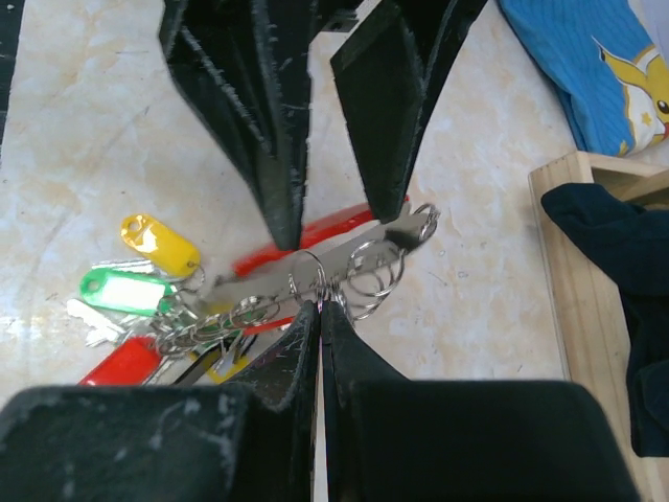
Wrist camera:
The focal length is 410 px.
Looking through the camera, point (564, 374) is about 0.351 m away.
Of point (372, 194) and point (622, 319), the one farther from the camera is point (622, 319).
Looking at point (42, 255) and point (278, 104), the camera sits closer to point (278, 104).
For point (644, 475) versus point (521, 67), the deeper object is point (521, 67).
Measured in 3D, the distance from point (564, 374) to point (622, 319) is 0.068 m.
